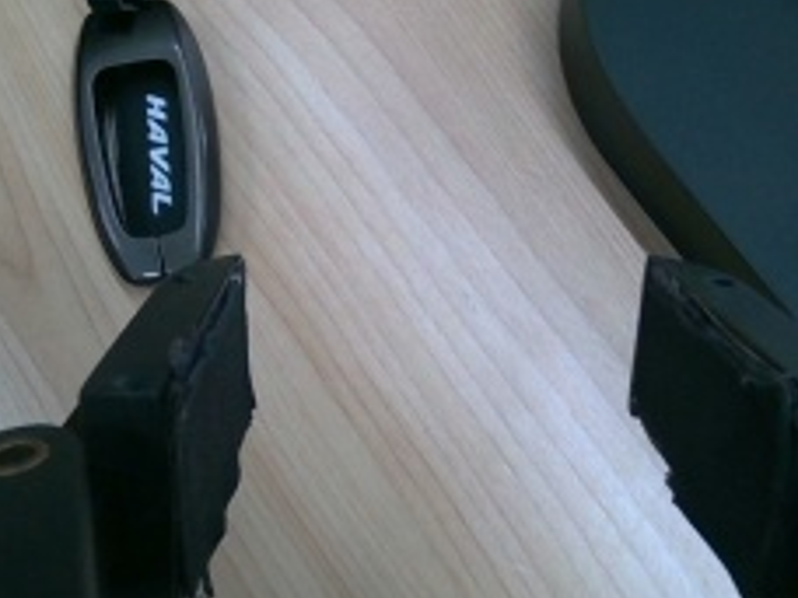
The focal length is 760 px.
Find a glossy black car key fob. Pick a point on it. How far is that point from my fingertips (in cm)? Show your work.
Where the fingertips would meet: at (436, 313), depth: about 11.2 cm
Glossy black car key fob: at (145, 92), depth: about 22.6 cm
Forward = object depth - fingertip depth = 22.6 - 11.2 = 11.4 cm
Right of the fingertips: about -7.8 cm
Down from the fingertips: about -5.9 cm
Straight-line distance = sqrt(forward^2 + right^2 + down^2) = sqrt(11.4^2 + (-7.8)^2 + (-5.9)^2) = 15.0 cm
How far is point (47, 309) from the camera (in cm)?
22.7
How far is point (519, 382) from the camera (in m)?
0.221
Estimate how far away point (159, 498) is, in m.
0.069
